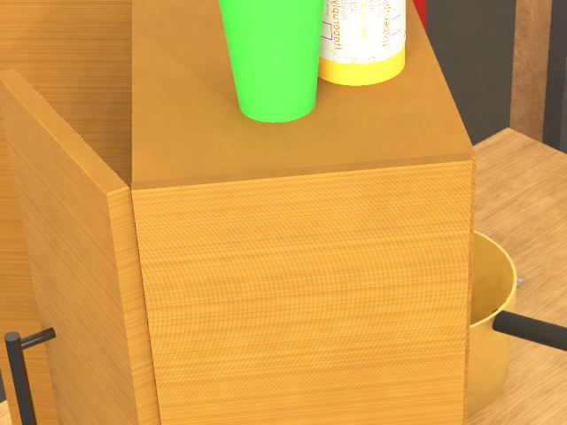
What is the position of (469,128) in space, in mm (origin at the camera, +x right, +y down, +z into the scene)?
(418, -188, 3044)

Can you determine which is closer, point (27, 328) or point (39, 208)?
point (39, 208)

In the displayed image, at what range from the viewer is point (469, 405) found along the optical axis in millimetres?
1364

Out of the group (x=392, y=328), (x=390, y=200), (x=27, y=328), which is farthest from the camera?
(x=27, y=328)

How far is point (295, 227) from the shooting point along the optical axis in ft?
2.537

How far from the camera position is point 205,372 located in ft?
2.709

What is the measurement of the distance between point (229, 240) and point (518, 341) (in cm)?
75.5

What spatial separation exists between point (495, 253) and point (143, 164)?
0.718m

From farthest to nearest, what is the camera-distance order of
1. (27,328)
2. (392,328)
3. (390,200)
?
(27,328) → (392,328) → (390,200)

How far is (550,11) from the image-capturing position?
2370 millimetres

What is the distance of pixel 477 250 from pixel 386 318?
0.644m

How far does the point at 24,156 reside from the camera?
87.7 centimetres

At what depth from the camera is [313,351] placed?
2.705 feet

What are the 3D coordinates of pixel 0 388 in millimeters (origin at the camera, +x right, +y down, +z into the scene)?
(-497, 309, 2375)

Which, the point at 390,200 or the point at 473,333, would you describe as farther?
the point at 473,333

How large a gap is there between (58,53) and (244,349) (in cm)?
39.4

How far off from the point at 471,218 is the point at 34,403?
2.215 ft

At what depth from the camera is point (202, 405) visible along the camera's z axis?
84.0 centimetres

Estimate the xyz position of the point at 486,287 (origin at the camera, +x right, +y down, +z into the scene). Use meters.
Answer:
(0.218, 0.080, 1.453)

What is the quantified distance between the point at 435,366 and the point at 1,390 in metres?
1.654

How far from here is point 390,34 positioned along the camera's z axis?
827 mm

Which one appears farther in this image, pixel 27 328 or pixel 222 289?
pixel 27 328

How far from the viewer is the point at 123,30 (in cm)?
109.1
